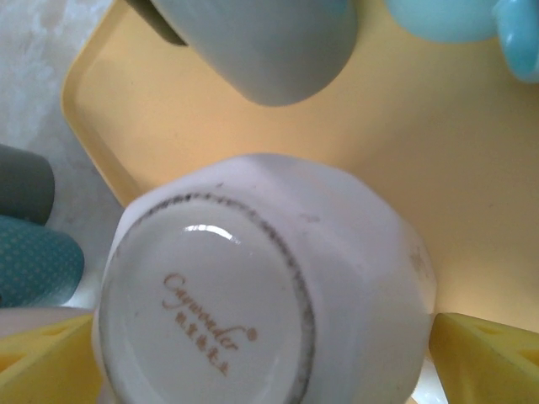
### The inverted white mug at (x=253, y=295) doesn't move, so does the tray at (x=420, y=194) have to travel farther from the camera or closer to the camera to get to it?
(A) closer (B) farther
A

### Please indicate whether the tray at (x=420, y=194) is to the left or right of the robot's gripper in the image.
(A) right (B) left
A

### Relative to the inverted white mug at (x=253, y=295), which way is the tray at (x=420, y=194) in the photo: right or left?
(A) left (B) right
B

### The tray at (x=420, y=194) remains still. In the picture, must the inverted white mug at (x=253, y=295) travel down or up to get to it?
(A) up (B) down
A

